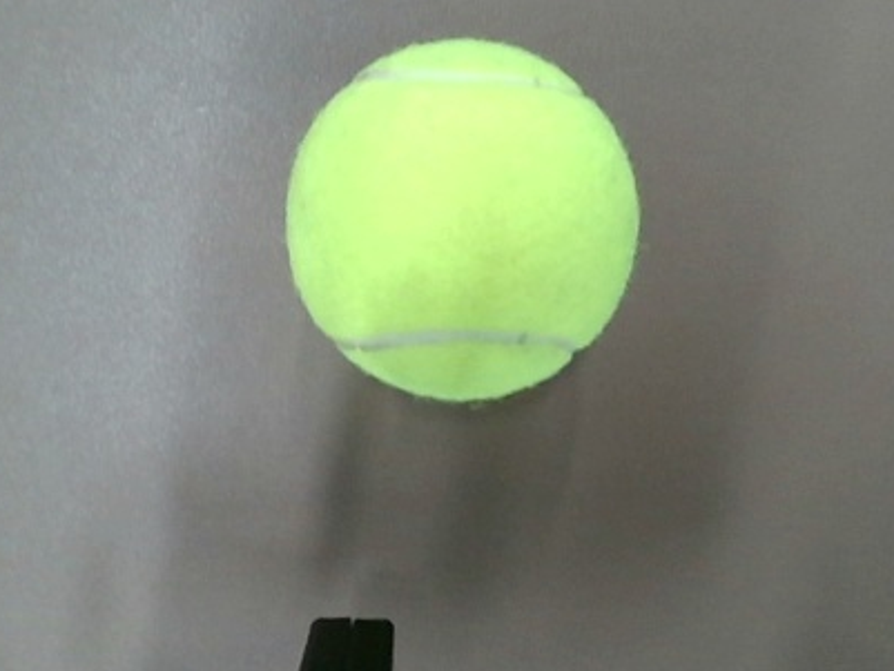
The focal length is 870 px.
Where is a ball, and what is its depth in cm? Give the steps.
Location: (467, 217)
Endpoints: (330, 340), (591, 101)
Apparent size = √((591 − 330)² + (340 − 101)²) = 354 px
Actual size ≈ 6.0 cm
Depth = focal length × actual size / apparent size = 870 × 6.0 / 354 = 14.7 cm
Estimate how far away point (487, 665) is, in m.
0.193
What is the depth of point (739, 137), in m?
0.187
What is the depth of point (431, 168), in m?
0.136
